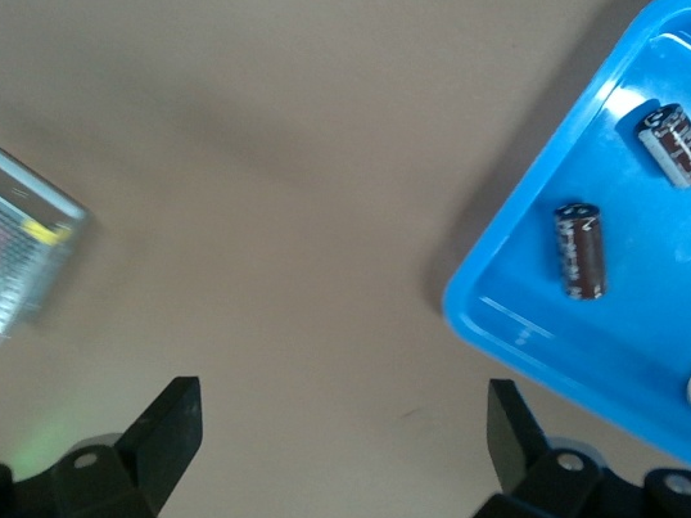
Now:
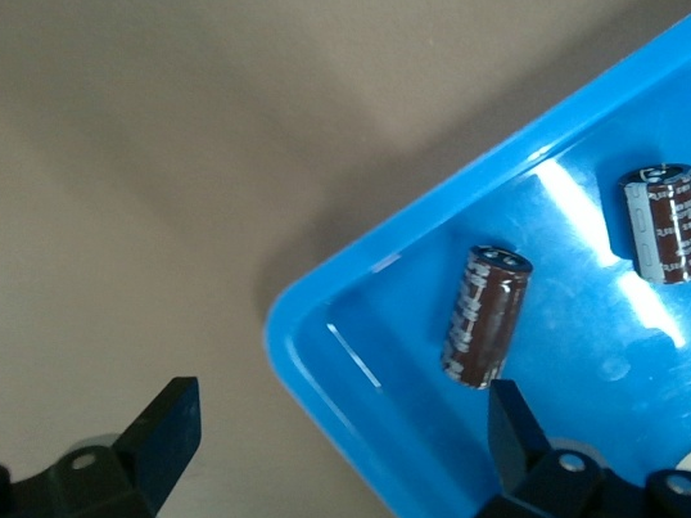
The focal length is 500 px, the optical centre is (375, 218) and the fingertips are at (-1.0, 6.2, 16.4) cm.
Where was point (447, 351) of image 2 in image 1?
[565, 283]
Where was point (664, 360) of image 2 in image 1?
out of view
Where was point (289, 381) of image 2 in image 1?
[474, 341]
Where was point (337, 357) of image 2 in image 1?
[496, 316]
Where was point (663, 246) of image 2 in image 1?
[680, 162]
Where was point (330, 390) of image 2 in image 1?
[501, 336]
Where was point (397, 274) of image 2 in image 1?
[512, 248]
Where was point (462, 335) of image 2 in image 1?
[571, 269]
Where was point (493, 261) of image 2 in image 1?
[572, 215]
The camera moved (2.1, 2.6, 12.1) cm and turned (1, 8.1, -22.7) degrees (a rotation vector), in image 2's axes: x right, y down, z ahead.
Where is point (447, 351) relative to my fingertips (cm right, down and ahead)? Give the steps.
In image 1: (565, 283)
Lens distortion: small
With the camera's turn undone = (565, 283) rotated by (-1, -8.1, 22.7) degrees = (451, 342)
Parallax in y = 342 − 351 = -9 px, too small to triangulate
Estimated depth ≈ 23.4 cm
Right of the camera = (x − centre x) × depth / focal length = (447 − 375) × 23.4 / 500 = 3.4 cm
Down from the camera = (y − centre y) × depth / focal length = (351 − 218) × 23.4 / 500 = 6.2 cm
From the fingertips = (right, down, depth) − fingertips = (3.4, 6.2, 23.4) − (-1.0, 6.2, 16.4) = (4.4, 0.0, 7.0) cm
Is that point where the fingertips would close? no
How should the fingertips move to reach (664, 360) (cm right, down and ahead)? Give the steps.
In image 1: out of view, so can't triangulate
Estimated depth ≈ 25.2 cm
Right of the camera ≈ 14.8 cm
Down from the camera ≈ 7.2 cm
From the fingertips = (right, down, depth) − fingertips = (14.8, 7.2, 25.2) − (-1.0, 6.2, 16.4) = (15.8, 1.0, 8.8) cm
Is that point where the fingertips would close? no
